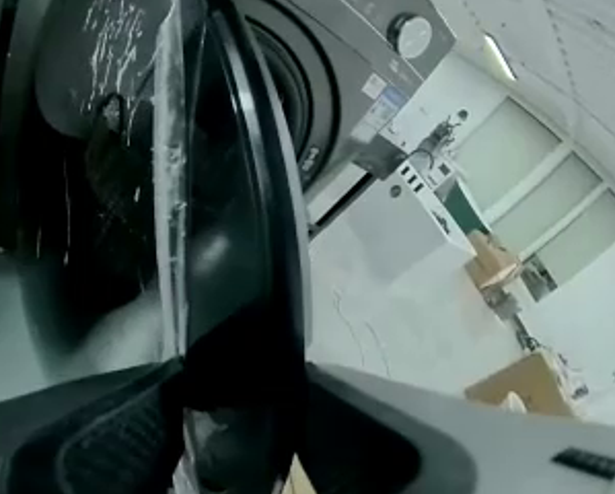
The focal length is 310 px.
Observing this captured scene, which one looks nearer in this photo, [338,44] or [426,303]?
[338,44]

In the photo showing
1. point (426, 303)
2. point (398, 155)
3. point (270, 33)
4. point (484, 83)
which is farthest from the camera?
point (484, 83)

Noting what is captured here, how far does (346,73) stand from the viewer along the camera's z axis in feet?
1.407

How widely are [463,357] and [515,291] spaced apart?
2.217 meters

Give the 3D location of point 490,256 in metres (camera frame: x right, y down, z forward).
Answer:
(2.556, 0.161, 4.205)

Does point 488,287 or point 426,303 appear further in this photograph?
point 488,287

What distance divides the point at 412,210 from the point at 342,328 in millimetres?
1131

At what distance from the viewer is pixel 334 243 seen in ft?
7.745

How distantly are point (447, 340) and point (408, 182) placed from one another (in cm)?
145.7

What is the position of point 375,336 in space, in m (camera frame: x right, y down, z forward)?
(0.451, 0.584, 2.045)

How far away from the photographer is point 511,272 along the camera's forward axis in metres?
4.211

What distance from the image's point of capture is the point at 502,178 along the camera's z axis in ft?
15.873

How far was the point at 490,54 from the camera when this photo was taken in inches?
168.35

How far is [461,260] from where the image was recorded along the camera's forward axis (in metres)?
2.675

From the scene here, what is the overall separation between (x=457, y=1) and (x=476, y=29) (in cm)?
64.4

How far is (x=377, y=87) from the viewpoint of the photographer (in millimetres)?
471

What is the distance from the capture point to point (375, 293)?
2.349m

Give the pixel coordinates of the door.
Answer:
[237, 188]
